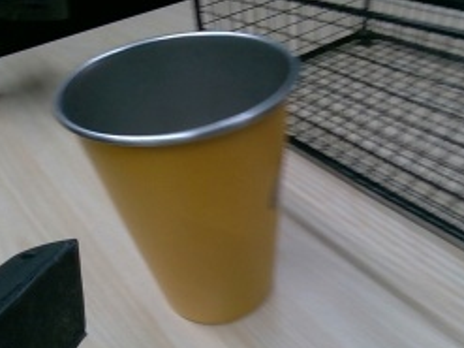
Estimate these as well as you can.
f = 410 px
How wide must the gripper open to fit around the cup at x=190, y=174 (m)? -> 0.066 meters.
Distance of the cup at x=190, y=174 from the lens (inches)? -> 5.0 inches.
